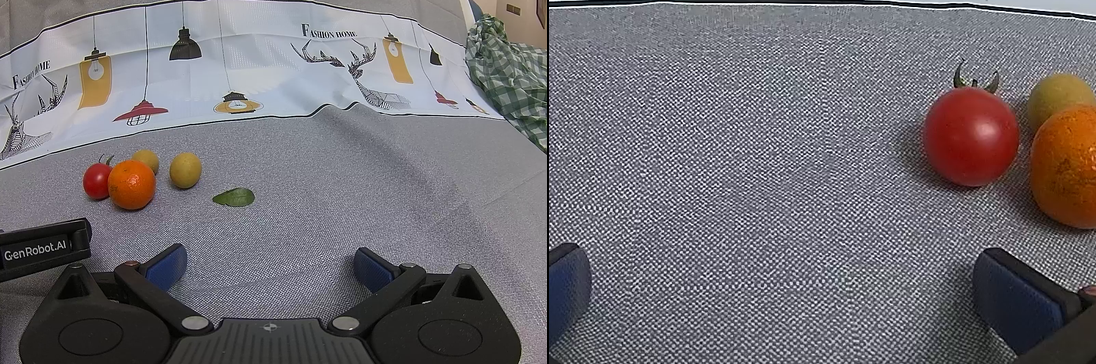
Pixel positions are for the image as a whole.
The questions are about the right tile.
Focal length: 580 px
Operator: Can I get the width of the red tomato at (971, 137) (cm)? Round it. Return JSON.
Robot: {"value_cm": 3}
